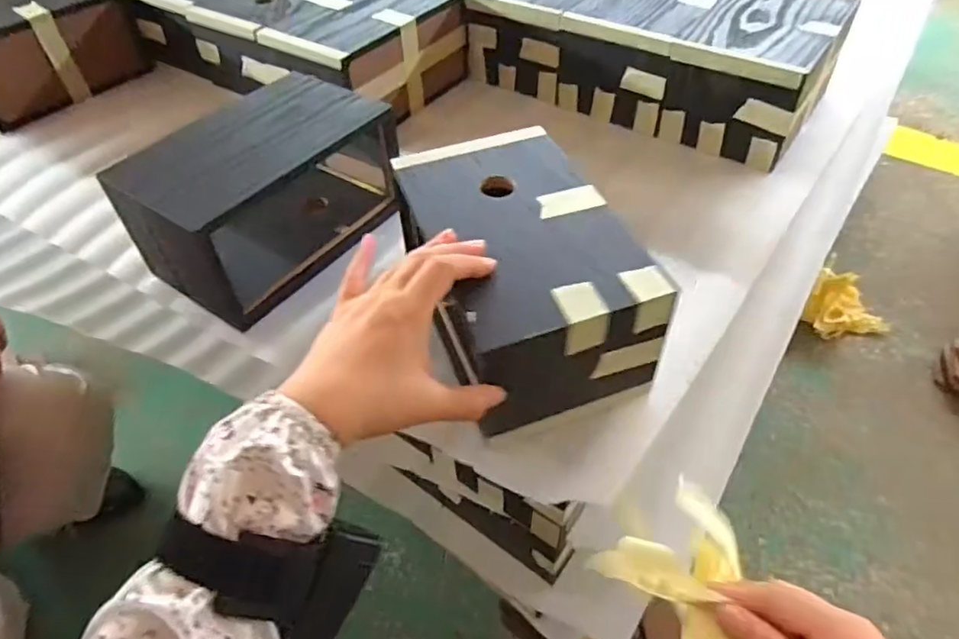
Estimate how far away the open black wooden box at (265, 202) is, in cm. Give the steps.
Endpoints: (142, 258), (391, 115)
True size ≈ 26.4 cm
Apparent size = √((391 - 142)² + (258 - 115)²) = 287 px
Focal length ≈ 610 px
Depth = focal length × true size / apparent size = 610 × 26.4 / 287 = 56.1 cm
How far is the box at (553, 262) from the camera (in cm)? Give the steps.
Endpoints: (498, 135), (588, 405)
True size ≈ 21.6 cm
Apparent size = √((588 - 498)² + (405 - 135)²) = 285 px
Depth = focal length × true size / apparent size = 610 × 21.6 / 285 = 46.2 cm
